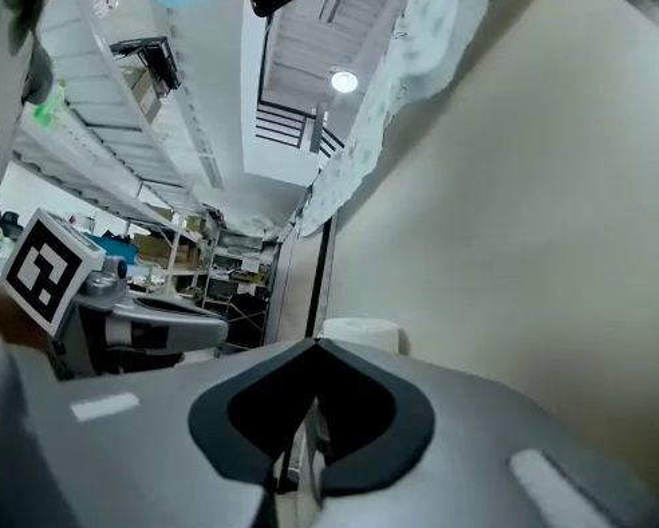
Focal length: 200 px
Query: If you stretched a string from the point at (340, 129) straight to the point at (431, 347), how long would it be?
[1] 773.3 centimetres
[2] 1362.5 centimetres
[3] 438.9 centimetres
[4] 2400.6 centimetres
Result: [3] 438.9 centimetres
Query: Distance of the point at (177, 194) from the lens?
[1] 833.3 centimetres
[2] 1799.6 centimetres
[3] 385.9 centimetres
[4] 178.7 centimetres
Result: [4] 178.7 centimetres
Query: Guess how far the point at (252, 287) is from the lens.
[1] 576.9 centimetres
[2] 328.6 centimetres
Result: [2] 328.6 centimetres
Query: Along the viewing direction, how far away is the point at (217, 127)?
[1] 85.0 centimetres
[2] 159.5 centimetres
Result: [2] 159.5 centimetres
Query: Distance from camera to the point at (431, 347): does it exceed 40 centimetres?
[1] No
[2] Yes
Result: [1] No
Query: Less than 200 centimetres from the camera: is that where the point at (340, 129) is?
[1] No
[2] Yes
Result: [1] No
